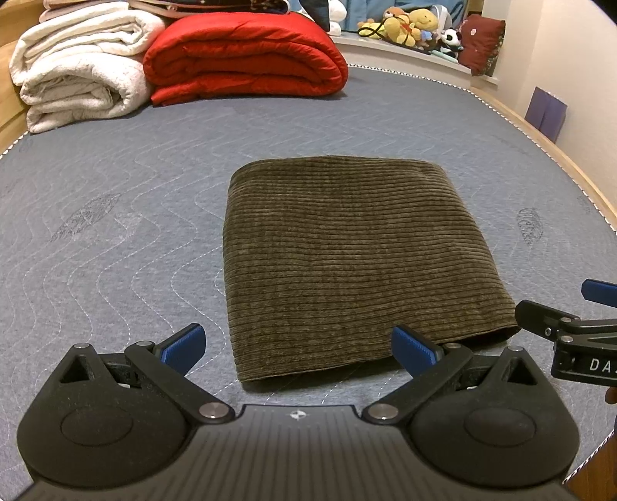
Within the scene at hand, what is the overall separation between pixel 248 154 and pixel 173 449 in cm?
50.9

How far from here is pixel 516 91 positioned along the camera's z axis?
1.09 meters

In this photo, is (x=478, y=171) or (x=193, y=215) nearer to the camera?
(x=193, y=215)

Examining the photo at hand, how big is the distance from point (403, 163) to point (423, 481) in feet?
1.18

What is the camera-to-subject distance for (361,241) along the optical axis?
0.908 feet

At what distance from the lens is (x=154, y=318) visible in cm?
26.7

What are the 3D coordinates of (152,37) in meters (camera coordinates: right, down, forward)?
(-0.425, -0.627, 0.546)

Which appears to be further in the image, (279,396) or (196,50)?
(196,50)

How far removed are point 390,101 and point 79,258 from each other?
911mm

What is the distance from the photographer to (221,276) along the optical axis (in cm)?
31.4

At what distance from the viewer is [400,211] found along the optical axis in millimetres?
301

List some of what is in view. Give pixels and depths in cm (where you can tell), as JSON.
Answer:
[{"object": "grey quilted mattress", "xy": [115, 239], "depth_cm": 33.5}, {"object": "rolled red duvet", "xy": [246, 58], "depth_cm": 61.3}, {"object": "white blanket", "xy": [81, 77]}]

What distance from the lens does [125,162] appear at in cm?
47.0

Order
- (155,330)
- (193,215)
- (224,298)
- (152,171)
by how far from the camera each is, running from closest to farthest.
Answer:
(155,330) < (224,298) < (193,215) < (152,171)

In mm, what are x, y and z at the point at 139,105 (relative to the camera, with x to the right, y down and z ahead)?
(-473, -443, 646)

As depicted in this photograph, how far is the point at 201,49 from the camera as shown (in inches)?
22.09

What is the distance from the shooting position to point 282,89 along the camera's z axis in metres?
0.71

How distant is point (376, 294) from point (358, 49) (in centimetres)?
129.9
